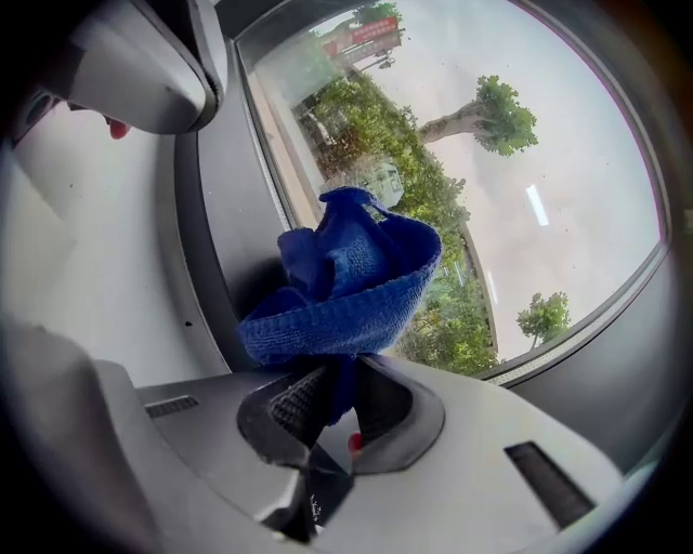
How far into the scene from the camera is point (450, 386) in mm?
51

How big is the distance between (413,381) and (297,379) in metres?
0.052

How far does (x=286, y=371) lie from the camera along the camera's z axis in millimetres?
69

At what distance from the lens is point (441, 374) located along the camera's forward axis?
60mm

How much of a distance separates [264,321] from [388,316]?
59 mm

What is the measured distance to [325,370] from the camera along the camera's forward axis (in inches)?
3.18

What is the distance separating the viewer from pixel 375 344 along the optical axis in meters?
0.089

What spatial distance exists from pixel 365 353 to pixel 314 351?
32 mm

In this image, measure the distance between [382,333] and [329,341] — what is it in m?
0.030

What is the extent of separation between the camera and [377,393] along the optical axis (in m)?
0.071

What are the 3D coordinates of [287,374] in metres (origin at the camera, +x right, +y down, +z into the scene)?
(-0.027, 0.047, 0.065)

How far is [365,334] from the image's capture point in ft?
0.263

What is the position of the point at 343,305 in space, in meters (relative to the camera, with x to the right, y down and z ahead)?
(-0.001, 0.014, 0.071)

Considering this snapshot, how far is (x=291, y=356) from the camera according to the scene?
0.249 ft

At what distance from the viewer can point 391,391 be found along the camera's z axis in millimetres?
62

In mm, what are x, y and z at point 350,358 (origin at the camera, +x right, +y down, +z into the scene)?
(3, 49, 87)

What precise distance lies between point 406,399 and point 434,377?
0.057 ft
